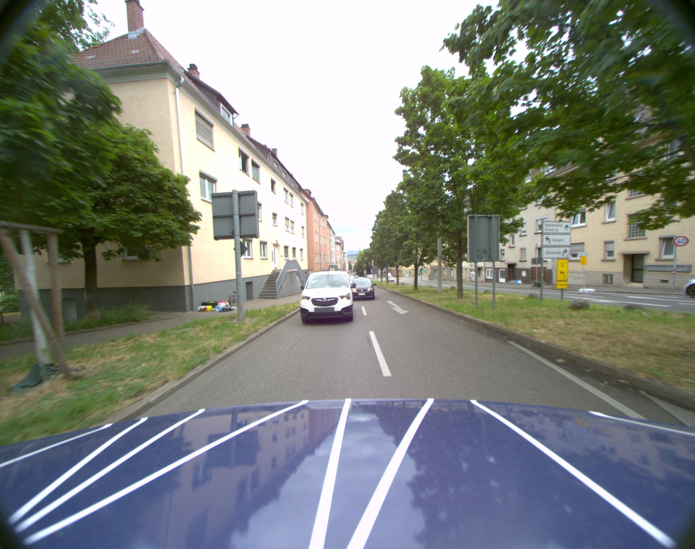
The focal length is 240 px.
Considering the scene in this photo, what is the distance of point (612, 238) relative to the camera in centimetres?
1868

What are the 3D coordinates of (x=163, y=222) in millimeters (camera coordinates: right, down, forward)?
(-5368, -1589, 7090)

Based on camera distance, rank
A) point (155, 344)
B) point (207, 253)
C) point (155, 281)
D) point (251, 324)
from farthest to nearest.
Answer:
point (207, 253) → point (155, 281) → point (251, 324) → point (155, 344)

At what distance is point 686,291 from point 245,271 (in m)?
23.4

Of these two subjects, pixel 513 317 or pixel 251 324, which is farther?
pixel 251 324

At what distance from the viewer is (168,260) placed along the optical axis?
10.1 metres

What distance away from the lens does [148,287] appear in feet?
33.8

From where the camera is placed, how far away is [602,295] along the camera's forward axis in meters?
14.7

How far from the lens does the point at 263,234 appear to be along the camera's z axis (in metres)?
18.2

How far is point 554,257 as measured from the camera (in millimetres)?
9860

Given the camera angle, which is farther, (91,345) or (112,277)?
(112,277)

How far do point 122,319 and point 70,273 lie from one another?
17.8 ft

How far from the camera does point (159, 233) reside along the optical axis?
6.99m

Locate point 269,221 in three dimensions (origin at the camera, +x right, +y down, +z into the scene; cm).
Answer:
(-630, -447, 1949)

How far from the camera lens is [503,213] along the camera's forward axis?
11.2 meters

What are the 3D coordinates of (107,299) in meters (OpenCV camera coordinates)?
(-10.41, 0.97, 10.53)

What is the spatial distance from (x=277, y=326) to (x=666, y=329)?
1035 centimetres

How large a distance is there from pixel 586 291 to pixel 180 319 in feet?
82.6

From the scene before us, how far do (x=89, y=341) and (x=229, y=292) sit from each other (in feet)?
23.6

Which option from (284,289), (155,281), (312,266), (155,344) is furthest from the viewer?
(312,266)

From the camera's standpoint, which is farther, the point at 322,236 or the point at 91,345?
the point at 322,236

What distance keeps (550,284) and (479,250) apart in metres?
23.0

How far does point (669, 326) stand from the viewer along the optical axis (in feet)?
19.9
